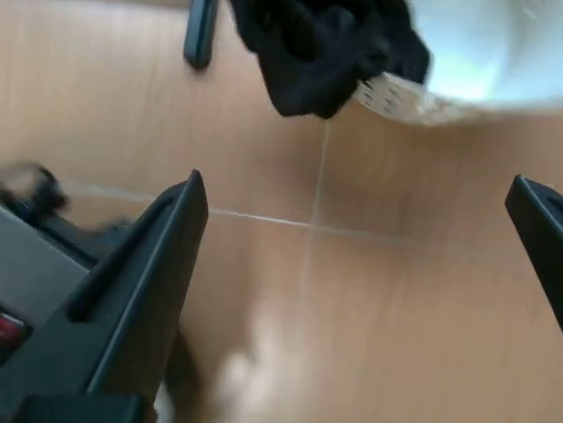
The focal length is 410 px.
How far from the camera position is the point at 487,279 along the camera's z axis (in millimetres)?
662

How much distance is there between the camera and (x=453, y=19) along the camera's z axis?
2.053 feet

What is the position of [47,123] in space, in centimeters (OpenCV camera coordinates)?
(-39.3, -15.0, 74.8)

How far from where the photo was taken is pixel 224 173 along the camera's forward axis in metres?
0.713

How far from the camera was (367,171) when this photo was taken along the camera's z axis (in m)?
0.678

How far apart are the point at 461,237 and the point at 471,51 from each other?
0.974 ft

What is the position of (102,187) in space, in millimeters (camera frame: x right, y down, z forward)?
(-301, -42, 744)

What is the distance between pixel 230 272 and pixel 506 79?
543mm

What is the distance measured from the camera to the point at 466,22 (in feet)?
2.037

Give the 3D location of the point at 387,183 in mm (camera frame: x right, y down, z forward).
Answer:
(176, -47, 675)

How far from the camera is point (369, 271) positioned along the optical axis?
691 mm

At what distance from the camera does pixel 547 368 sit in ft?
2.151

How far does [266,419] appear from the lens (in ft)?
2.386

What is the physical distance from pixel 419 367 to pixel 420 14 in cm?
58.2

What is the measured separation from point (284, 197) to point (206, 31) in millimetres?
294

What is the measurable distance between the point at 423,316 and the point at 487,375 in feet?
0.489

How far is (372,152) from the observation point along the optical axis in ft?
2.211

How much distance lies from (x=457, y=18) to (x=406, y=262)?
0.399 meters
